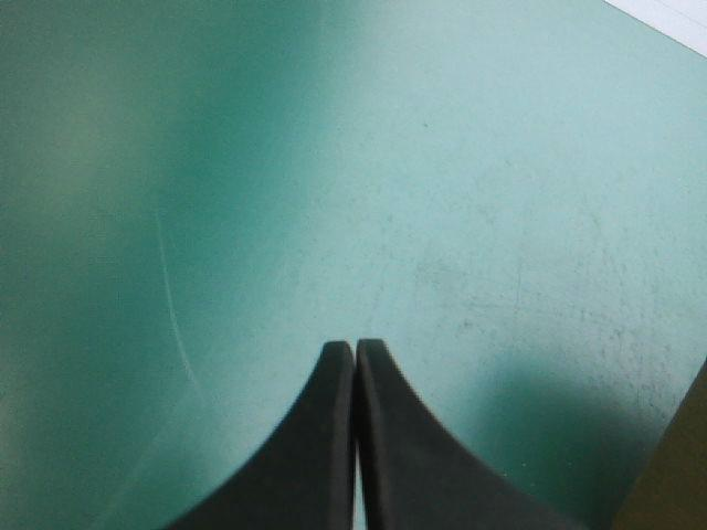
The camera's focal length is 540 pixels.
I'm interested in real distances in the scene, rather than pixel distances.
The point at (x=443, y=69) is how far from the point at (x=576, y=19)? around 7.0 in
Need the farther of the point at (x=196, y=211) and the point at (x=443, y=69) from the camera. the point at (x=443, y=69)
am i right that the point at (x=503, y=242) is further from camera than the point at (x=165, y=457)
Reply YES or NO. YES
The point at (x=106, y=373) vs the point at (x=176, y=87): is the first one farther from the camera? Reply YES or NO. NO
